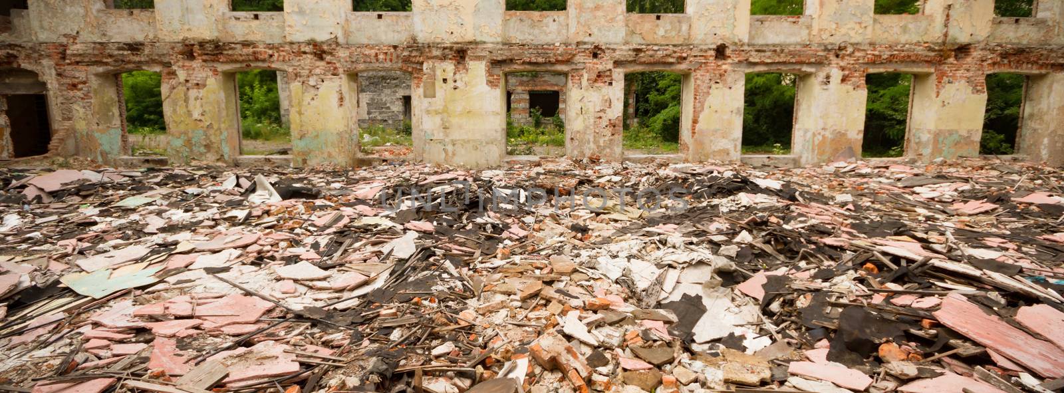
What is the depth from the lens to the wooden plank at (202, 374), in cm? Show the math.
Opposite edges: (182, 389), (220, 361)
Real size across the line of sight ≈ 31.8 cm
Apparent size = √((220 − 182)² + (389 − 361)²) = 47 px
Focal length ≈ 510 px
Distance from the camera = focal length × real size / apparent size = 510 × 31.8 / 47 = 345.1 cm
